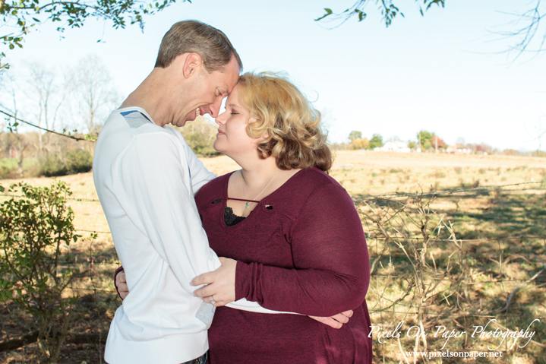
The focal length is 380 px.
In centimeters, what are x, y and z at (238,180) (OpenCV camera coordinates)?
(-18, -1, 196)

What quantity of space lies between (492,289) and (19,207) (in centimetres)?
575

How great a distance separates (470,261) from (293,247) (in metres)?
5.93

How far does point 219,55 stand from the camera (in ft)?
5.49

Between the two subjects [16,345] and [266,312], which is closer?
[266,312]

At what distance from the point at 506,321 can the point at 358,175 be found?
1938cm

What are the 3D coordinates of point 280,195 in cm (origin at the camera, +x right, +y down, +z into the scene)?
(3, 6, 161)

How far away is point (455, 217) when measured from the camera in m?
10.6

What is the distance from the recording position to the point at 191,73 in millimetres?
1658

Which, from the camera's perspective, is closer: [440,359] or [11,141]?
[440,359]

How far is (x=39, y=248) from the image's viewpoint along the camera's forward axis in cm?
335

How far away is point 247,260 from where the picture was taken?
1.58 m

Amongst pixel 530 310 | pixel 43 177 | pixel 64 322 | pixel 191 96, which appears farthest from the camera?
pixel 43 177

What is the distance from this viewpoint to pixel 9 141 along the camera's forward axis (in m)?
34.7

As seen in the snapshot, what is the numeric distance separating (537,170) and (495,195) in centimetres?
1177

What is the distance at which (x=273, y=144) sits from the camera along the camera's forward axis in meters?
1.76

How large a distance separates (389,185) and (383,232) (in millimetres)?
17227

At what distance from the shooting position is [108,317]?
457cm

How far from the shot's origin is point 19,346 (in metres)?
3.39

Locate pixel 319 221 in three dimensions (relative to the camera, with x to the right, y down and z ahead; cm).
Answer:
(18, 16, 150)

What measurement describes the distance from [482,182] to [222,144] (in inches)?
837

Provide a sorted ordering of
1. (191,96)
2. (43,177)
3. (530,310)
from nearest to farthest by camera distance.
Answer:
(191,96), (530,310), (43,177)
